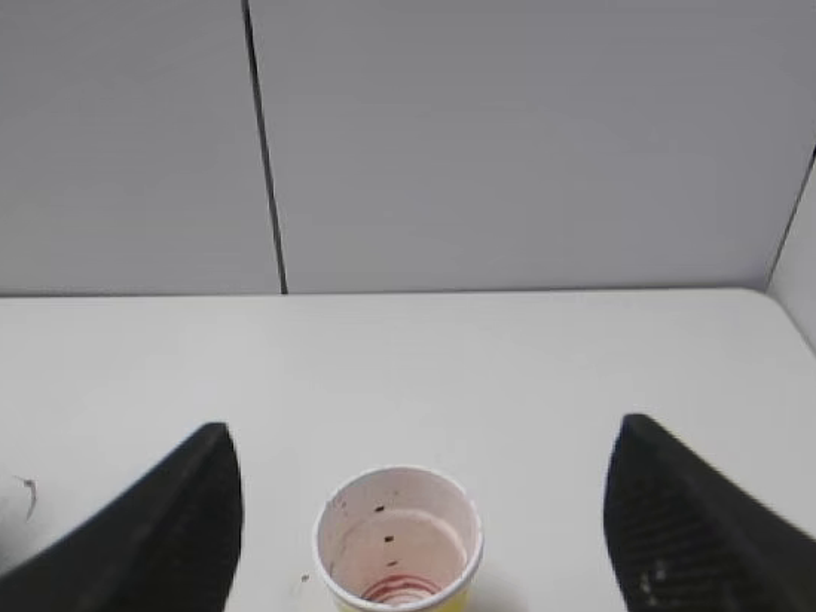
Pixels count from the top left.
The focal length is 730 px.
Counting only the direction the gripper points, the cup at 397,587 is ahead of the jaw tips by 7 inches.
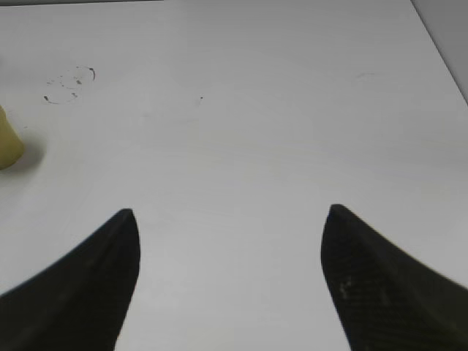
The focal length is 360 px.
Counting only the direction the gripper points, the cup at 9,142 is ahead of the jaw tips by 11 inches.
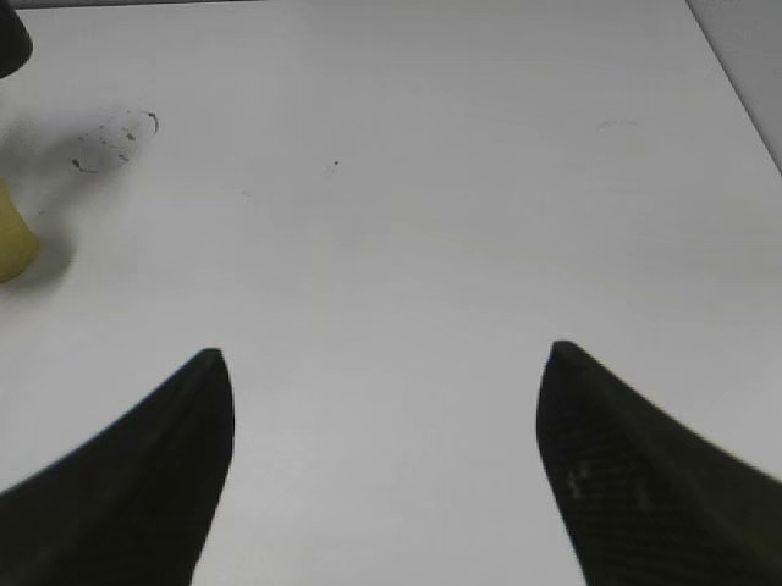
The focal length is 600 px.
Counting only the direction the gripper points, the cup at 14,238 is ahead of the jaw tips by 11 inches.
